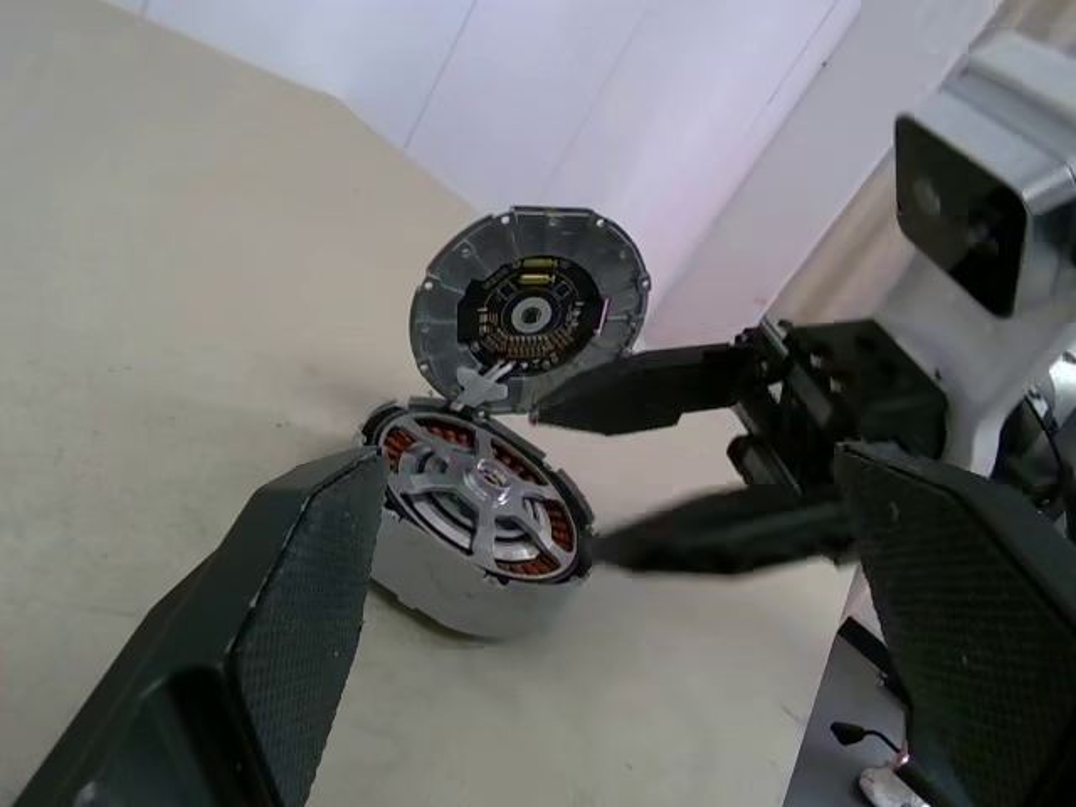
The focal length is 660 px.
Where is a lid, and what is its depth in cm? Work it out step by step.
Position in the image: (532, 298)
Opposite edges: (418, 368), (629, 239)
Size in the image = sqrt((629 - 418)^2 + (368 - 239)^2) = 247 px
Physical size: about 8.2 cm
Distance from the camera = focal length * physical size / size in the image = 660 * 8.2 / 247 = 21.9 cm
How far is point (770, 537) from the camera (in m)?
0.166
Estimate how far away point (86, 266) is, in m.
0.260
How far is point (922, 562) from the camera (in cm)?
8.1
